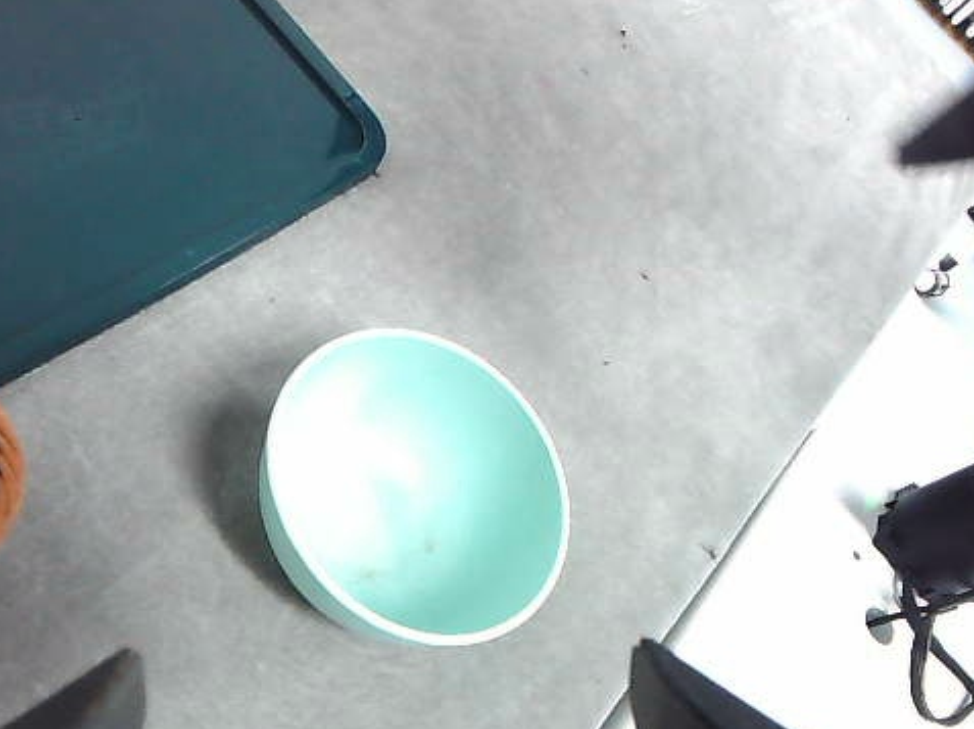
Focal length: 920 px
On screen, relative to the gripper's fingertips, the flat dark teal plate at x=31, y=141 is higher.
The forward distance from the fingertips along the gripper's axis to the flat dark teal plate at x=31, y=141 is 28.9 cm.
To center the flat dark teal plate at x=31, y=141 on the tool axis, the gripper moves 14.6 cm to the left and 5.5 cm up.
